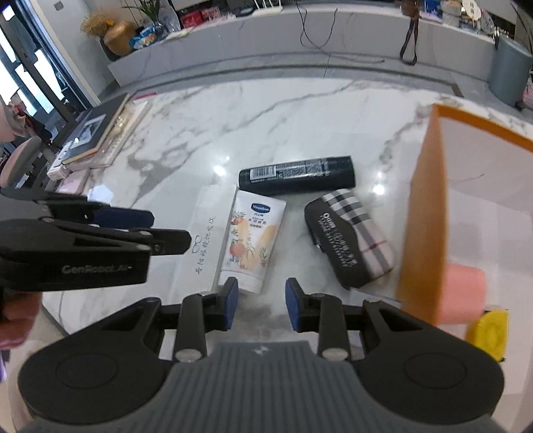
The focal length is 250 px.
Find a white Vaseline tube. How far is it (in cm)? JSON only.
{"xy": [252, 238], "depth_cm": 25.2}
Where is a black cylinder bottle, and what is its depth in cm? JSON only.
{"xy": [296, 175], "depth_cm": 27.6}
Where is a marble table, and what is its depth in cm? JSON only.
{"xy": [266, 120], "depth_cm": 38.6}
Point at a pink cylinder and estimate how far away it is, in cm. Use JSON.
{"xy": [463, 294], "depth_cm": 14.7}
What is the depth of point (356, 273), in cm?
21.5
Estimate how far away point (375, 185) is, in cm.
27.9
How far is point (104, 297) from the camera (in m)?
0.291
